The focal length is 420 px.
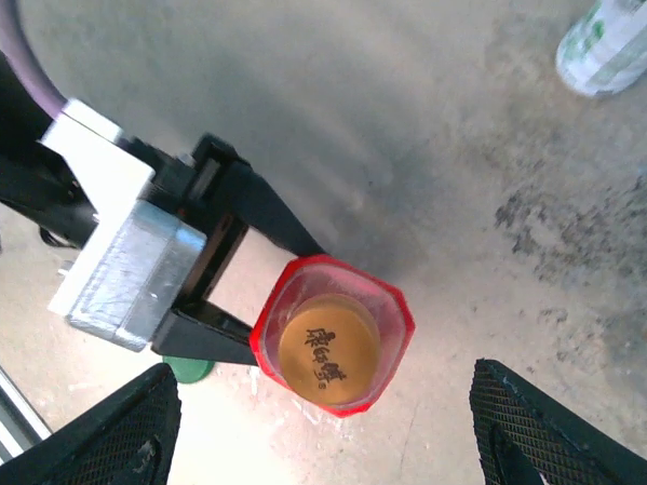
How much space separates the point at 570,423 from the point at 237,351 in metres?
0.150

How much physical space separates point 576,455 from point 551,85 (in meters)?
0.379

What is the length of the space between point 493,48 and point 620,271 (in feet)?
0.704

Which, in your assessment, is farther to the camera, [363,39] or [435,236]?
[363,39]

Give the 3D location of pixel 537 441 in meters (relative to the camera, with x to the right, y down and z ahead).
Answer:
(0.034, 0.032, 0.067)

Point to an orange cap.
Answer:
[329, 348]

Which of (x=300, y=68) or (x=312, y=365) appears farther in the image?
(x=300, y=68)

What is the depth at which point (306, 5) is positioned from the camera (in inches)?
14.98

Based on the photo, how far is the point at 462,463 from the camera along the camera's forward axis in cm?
32.2

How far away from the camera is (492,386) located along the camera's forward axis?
0.084 m

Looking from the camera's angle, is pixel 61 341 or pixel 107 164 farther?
pixel 61 341

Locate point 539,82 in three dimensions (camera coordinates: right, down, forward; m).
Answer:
(0.185, -0.137, 0.361)

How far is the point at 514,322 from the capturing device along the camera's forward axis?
1.099 ft

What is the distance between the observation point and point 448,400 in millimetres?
329

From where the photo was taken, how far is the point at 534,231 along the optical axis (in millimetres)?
344

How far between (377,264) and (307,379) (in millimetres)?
223

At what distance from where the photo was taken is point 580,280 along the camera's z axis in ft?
1.107

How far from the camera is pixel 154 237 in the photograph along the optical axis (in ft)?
0.413
